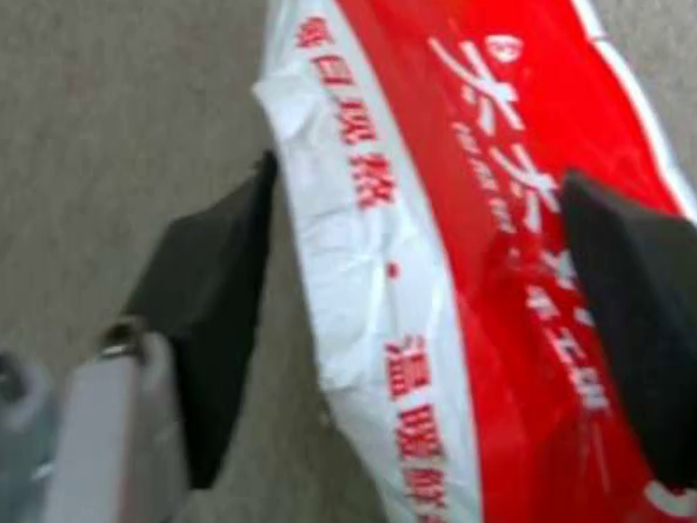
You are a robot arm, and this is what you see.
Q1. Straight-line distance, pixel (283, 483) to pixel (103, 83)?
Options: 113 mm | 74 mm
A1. 113 mm

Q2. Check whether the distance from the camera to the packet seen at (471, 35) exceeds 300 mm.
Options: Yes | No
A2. No

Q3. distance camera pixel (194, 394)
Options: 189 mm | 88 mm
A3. 88 mm

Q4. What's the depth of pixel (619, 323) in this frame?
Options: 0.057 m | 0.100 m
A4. 0.100 m

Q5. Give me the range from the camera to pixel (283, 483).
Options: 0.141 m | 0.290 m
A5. 0.141 m

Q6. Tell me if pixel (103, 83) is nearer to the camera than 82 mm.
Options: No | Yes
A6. No

